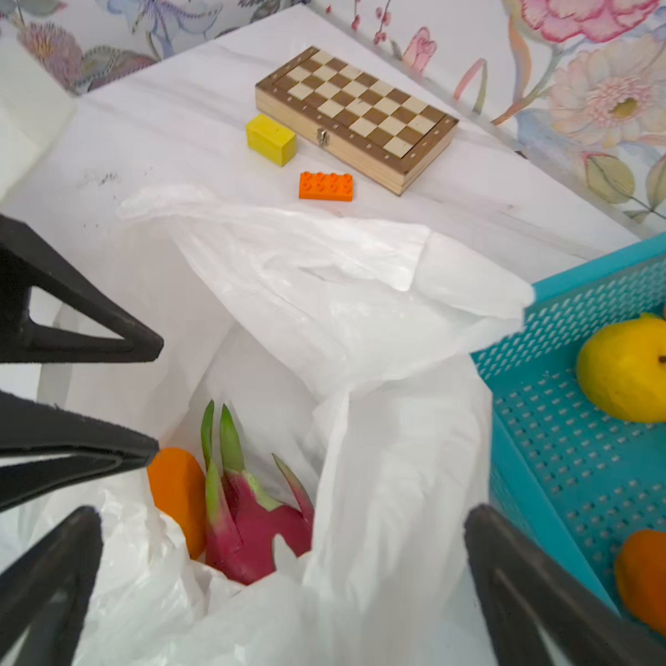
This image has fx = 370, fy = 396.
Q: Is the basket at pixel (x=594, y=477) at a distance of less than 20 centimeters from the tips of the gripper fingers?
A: no
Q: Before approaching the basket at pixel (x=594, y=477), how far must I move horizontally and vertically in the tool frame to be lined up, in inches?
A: right: 10.2 inches, then down: 6.2 inches
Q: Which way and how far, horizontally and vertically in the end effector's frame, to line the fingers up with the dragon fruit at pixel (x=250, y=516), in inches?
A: left: 0.6 inches, then down: 5.1 inches
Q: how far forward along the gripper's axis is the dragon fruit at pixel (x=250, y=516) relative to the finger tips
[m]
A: 0.098 meters
